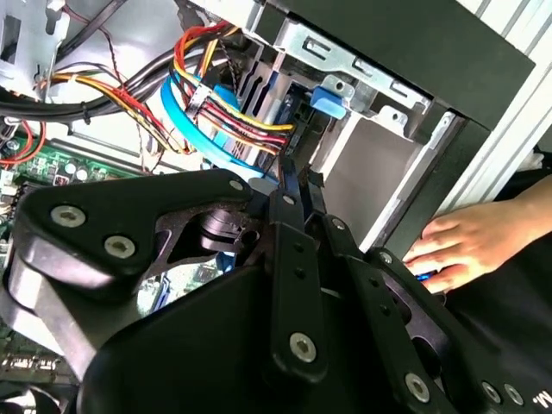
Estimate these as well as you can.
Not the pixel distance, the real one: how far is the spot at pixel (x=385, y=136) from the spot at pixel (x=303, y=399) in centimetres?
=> ~20.2 cm
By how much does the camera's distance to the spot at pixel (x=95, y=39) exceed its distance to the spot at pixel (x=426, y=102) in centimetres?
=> ~9.0 cm
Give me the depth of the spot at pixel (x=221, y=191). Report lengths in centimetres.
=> ~10.4 cm
